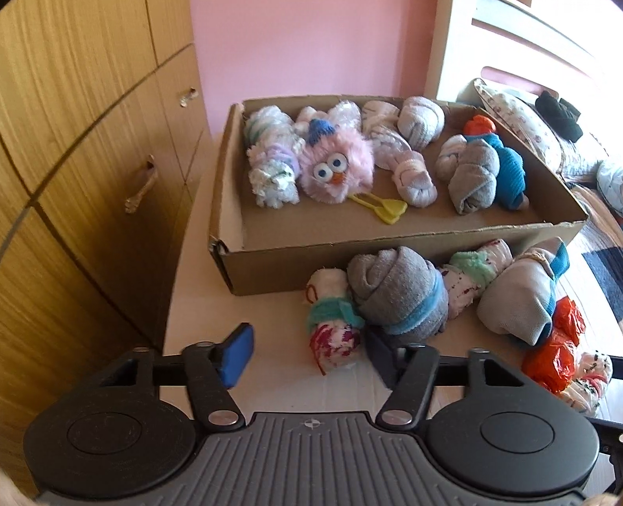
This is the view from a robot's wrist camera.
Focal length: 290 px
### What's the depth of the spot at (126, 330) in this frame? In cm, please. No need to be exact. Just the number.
27

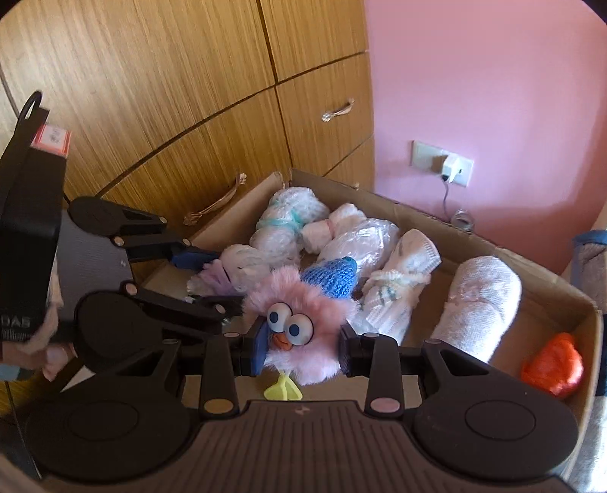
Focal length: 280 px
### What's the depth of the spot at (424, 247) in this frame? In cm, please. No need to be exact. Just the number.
19

